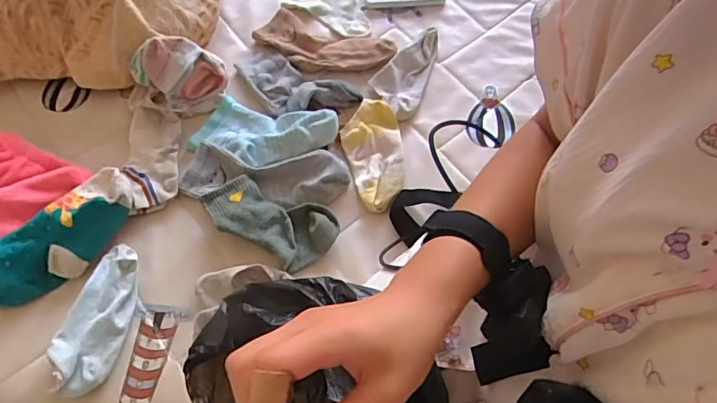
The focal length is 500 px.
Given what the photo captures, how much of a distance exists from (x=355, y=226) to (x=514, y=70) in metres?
0.351

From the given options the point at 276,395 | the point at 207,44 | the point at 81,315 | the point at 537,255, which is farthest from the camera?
the point at 207,44

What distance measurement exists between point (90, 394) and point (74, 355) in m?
0.047

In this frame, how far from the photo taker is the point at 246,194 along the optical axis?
63.1 cm

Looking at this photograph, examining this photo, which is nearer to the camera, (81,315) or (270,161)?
(81,315)

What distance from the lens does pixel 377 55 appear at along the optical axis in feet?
2.431

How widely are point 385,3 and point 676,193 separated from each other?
0.662 m

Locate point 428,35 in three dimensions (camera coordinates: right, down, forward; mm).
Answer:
(106, -251, 761)

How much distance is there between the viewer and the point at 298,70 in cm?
73.8

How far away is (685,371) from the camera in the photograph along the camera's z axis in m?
0.248

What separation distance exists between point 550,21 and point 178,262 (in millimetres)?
499

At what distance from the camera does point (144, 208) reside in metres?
0.639

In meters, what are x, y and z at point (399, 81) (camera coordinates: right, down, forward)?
(0.060, -0.177, 0.742)

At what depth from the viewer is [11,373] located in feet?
1.854

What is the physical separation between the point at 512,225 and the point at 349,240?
0.317 m

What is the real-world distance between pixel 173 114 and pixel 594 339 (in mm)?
587

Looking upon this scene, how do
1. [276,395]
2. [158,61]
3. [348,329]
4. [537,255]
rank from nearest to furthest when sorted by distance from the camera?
[276,395]
[348,329]
[537,255]
[158,61]

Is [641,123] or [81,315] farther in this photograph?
[81,315]

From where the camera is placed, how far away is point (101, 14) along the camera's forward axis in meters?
0.653

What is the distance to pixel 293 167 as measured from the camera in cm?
65.2

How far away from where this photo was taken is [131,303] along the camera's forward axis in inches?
22.94

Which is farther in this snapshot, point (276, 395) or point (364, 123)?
point (364, 123)

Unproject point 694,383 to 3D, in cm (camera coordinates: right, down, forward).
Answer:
(16.1, 8.8, 24.2)
